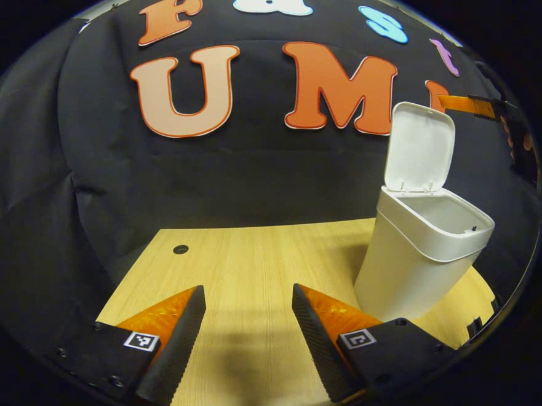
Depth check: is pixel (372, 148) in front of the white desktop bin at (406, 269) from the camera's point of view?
no

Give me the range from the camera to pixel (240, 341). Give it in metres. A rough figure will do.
I'd estimate 0.28 m.

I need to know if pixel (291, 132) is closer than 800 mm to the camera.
yes

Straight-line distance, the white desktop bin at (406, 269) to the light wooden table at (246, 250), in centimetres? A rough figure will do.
They're about 44 cm apart.

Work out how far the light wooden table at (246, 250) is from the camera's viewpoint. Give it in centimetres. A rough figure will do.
It's about 57 cm away.

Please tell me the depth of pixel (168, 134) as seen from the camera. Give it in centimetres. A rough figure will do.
That's 45 cm.

